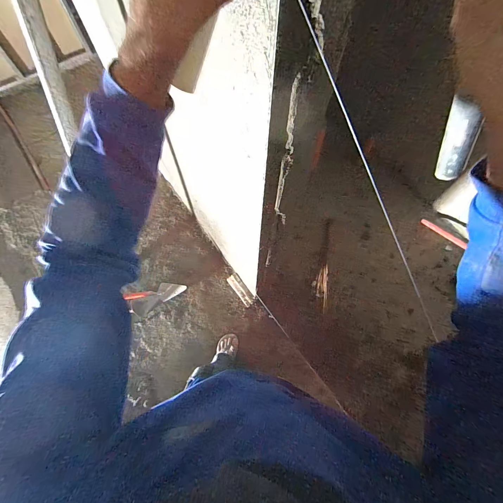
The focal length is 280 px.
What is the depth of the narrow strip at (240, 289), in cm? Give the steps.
Endpoints: (229, 276), (251, 305)
Physical span ≈ 20.5 cm
Span in pixels = sqrt((251 - 229)^2 + (305 - 276)^2) = 36 px
Distance = focal length * physical span / span in pixels = 280 * 20.5 / 36 = 159.4 cm
